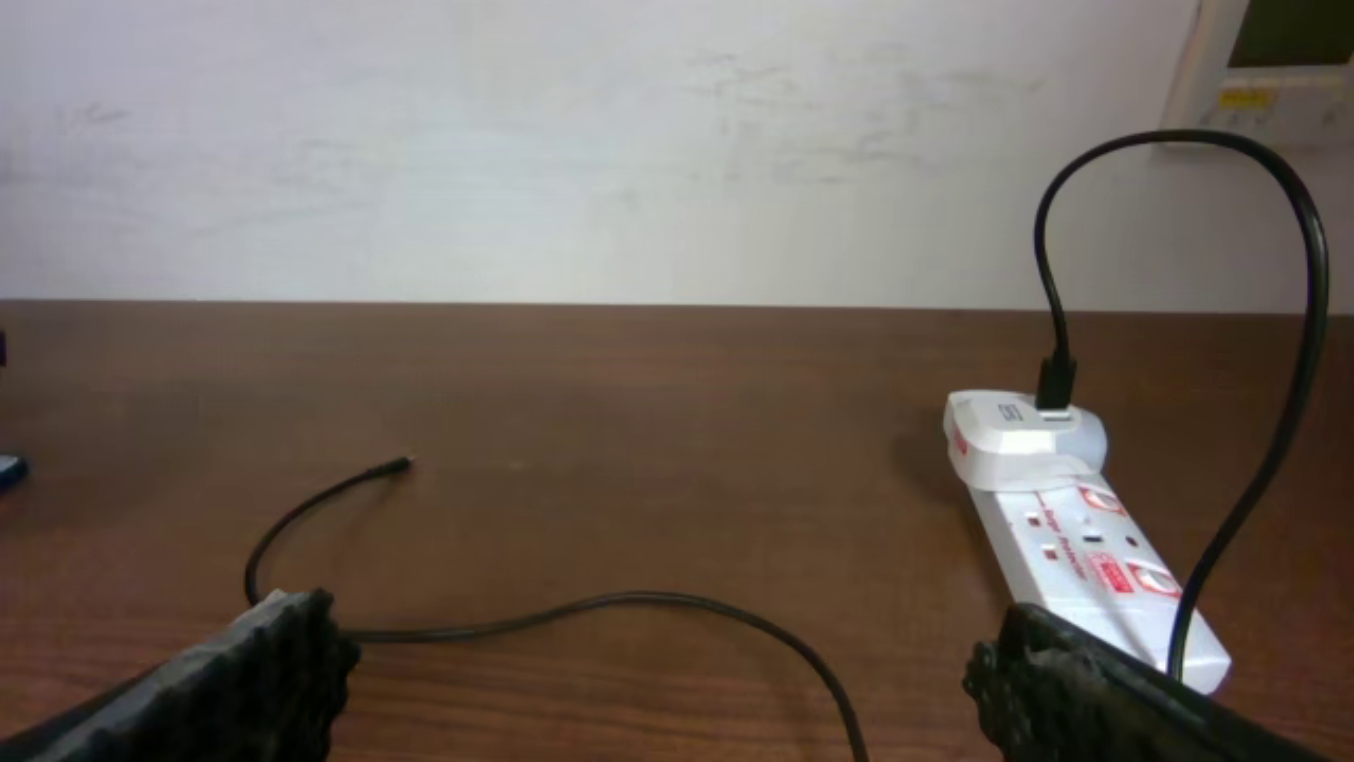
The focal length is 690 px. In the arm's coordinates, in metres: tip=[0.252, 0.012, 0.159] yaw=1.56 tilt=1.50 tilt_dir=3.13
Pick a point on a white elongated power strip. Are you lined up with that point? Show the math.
White elongated power strip: at (1084, 568)
Spot straight below the gripper: below the image
Error right in the image ≈ 0.176 m
Error up in the image ≈ 0.158 m
Image right, in the arm's axes = (cos(yaw), sin(yaw)) = (cos(1.56), sin(1.56)) = (0.011, 1.000)
Image up, in the arm's axes = (-sin(yaw), cos(yaw)) = (-1.000, 0.011)
Move = error right × image right + error up × image up = 0.176 × (0.011, 1.000) + 0.158 × (-1.000, 0.011) = (-0.156, 0.178) m
Goal = tip + move = (0.252, 0.012) + (-0.156, 0.178) = (0.096, 0.190) m
Distance to move = √((-0.156)² + 0.178²) = 0.237 m
Lined up (within 0.02 m)? 0.237 ≥ 0.02, so no
